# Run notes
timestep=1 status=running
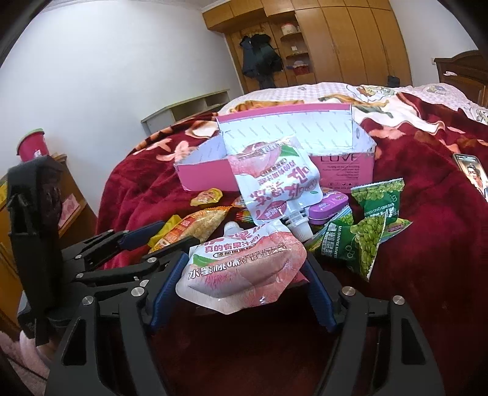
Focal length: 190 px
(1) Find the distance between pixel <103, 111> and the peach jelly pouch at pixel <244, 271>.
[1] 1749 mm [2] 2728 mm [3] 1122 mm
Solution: 1
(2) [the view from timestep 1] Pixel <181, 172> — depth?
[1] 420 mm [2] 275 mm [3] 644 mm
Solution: 2
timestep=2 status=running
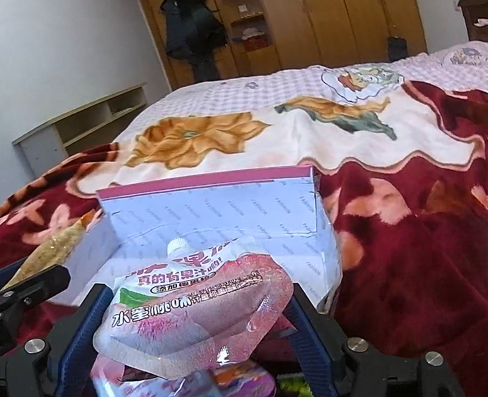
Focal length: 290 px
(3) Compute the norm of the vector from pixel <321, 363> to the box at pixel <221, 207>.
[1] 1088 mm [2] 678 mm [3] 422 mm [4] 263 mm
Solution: 4
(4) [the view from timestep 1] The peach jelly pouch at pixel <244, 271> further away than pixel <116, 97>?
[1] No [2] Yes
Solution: 1
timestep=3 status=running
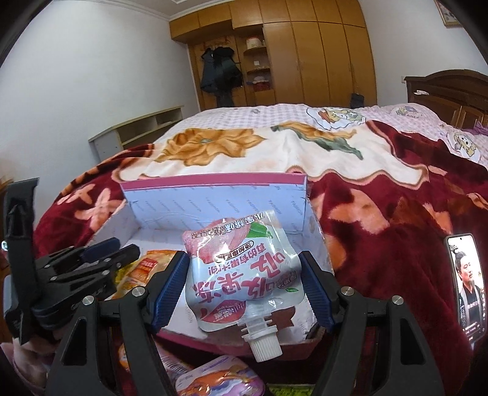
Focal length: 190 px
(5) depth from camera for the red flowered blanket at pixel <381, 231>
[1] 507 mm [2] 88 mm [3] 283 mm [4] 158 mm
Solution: 4
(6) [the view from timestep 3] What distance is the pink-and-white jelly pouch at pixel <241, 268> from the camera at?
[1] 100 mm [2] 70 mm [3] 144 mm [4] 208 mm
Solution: 1
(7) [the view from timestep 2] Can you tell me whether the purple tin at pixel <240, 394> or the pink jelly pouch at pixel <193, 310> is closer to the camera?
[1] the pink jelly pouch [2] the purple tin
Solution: 1
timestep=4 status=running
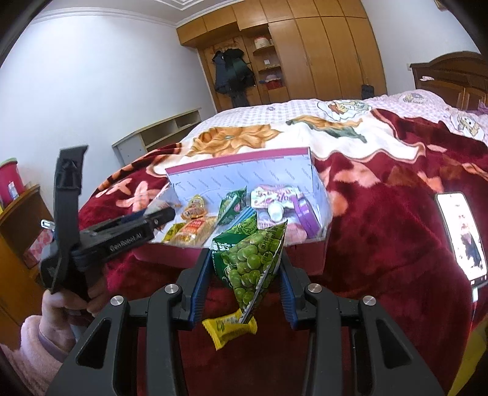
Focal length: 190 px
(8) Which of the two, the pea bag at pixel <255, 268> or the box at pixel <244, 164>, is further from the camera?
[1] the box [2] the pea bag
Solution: 1
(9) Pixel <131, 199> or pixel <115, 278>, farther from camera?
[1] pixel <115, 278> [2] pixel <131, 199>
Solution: 2
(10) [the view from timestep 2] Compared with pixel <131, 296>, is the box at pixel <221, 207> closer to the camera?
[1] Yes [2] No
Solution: 2
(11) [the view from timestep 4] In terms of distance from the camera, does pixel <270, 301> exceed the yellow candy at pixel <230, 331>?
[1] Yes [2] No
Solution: 1
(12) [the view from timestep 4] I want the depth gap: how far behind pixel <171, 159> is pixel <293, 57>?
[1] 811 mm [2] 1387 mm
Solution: 2
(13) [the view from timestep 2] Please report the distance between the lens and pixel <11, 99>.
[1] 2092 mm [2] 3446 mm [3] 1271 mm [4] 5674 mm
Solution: 3
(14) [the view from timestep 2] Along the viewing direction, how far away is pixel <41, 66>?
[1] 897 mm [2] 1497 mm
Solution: 2
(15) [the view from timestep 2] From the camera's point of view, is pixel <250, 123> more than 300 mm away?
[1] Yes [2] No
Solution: 1
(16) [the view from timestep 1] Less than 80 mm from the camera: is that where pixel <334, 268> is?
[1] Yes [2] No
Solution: 2
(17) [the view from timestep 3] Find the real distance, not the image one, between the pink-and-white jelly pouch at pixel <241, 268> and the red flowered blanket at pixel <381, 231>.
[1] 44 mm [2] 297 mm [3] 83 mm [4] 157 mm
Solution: 4
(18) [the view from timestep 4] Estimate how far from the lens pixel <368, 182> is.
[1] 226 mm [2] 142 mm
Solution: 1
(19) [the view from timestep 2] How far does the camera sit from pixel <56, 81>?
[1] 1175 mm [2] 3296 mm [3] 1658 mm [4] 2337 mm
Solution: 3
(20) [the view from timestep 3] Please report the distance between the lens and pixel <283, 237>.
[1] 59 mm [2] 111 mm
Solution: 2
